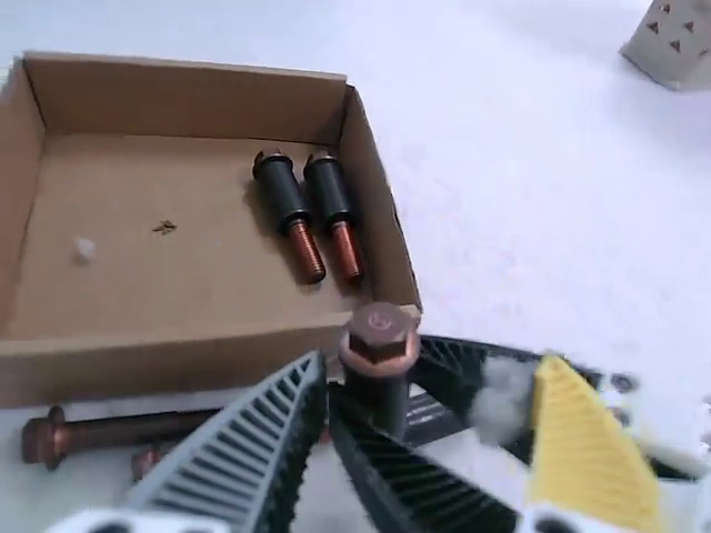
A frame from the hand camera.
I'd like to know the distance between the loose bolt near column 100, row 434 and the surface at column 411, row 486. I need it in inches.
5.0 inches
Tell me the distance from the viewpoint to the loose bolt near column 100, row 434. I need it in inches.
6.7 inches
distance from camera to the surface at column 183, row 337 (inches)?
6.7 inches
